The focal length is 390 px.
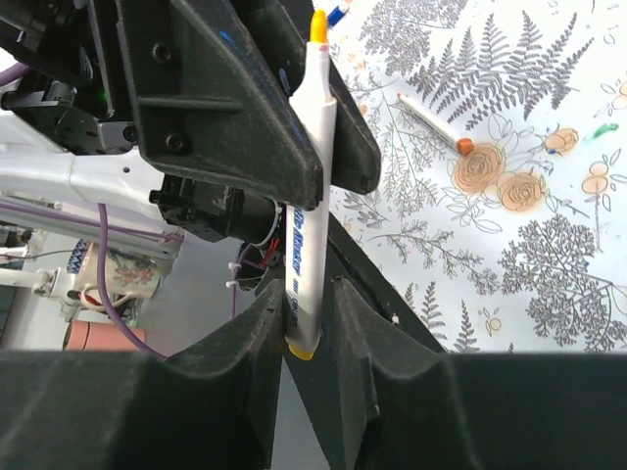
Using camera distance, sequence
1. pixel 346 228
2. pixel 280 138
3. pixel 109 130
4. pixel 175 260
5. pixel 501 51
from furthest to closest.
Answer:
pixel 175 260, pixel 346 228, pixel 501 51, pixel 109 130, pixel 280 138

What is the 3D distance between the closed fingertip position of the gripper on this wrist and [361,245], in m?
0.219

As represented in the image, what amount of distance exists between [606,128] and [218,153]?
233 mm

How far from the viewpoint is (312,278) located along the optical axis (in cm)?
11.8

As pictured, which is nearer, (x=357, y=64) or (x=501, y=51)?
(x=501, y=51)

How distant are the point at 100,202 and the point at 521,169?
389 millimetres

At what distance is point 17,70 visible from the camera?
0.798ft

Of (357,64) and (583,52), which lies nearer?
(583,52)

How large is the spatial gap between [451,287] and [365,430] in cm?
23.2

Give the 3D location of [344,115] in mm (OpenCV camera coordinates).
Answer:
(8, -34, 104)

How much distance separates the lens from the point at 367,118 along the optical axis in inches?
16.07

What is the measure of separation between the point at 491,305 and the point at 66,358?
260 millimetres

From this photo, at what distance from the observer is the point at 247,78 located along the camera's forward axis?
0.102 metres

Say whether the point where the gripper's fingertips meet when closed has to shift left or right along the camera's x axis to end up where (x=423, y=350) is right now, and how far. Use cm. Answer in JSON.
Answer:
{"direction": "right", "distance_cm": 2.5}

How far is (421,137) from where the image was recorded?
34.1cm

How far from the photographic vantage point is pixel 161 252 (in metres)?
0.772

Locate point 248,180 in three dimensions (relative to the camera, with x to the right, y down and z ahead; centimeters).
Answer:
(-2.0, -1.8, 11.7)

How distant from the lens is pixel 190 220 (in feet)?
1.295

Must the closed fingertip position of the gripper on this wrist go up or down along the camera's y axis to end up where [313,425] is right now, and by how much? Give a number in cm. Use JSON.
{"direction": "down", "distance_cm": 14.8}

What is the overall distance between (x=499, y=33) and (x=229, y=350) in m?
0.339

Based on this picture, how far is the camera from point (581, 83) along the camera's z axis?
246mm

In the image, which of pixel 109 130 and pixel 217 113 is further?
pixel 109 130

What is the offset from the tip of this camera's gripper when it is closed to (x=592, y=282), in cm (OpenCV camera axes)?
(15.6, 0.5, 6.3)

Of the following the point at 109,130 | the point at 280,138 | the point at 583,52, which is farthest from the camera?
the point at 583,52

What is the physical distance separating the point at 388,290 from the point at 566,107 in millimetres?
182

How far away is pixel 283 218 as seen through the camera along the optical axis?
0.467m

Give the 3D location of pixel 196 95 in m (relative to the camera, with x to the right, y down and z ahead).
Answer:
(-0.039, -0.048, 0.128)
